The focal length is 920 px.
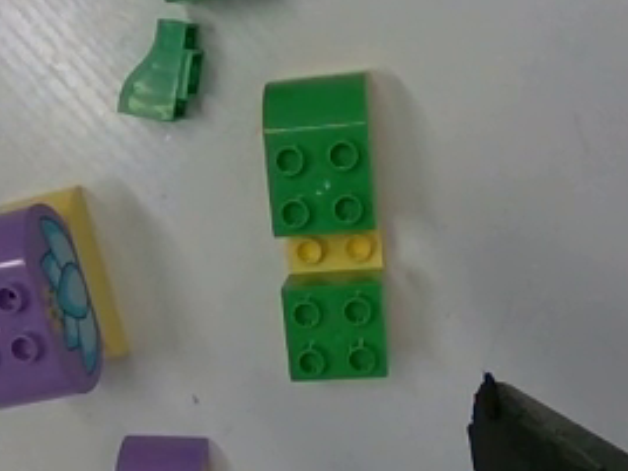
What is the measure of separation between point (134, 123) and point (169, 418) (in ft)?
0.357

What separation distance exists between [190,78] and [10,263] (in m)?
0.083

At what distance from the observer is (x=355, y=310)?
0.292 meters

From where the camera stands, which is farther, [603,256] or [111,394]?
[111,394]

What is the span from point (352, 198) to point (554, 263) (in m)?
0.077

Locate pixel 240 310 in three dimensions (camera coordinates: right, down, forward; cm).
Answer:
(-2.7, 2.7, 32.4)

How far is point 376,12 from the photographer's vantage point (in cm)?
29.8

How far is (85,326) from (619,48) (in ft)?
0.625

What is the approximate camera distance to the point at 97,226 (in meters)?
0.324

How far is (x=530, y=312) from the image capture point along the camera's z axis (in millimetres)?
313

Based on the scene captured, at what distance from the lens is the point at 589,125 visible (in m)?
0.298

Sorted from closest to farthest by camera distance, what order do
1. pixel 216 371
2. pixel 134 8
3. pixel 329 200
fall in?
pixel 329 200 → pixel 134 8 → pixel 216 371

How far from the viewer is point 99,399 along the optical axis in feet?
1.109

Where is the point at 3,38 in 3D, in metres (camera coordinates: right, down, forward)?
(-0.108, -0.068, 0.313)

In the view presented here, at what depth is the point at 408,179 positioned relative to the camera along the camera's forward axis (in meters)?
0.308

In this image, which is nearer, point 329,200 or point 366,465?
point 329,200

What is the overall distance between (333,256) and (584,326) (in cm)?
8.6

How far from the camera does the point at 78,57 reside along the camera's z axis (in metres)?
0.312

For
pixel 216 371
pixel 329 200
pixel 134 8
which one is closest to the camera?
pixel 329 200

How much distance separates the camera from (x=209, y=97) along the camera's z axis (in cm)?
31.0

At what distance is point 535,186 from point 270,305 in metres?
0.097

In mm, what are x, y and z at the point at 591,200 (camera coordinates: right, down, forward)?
(88, -11, 303)

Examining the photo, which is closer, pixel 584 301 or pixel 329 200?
pixel 329 200
